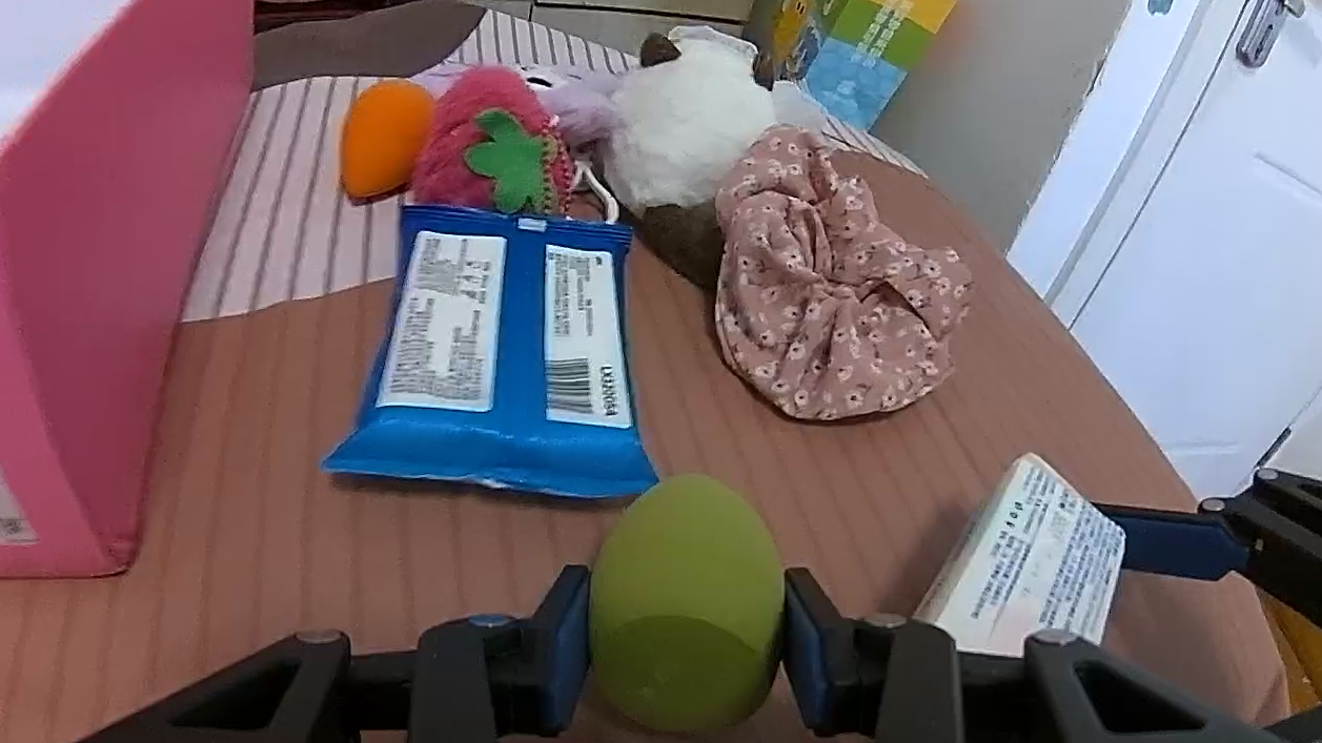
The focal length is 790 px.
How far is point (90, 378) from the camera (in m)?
0.131
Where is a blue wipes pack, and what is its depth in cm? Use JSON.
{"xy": [499, 377], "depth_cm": 20.4}
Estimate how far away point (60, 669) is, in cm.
12.7
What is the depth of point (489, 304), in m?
0.231
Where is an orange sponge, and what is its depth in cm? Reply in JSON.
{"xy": [387, 121], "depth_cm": 26.9}
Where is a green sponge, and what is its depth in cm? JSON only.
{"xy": [685, 591], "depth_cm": 13.2}
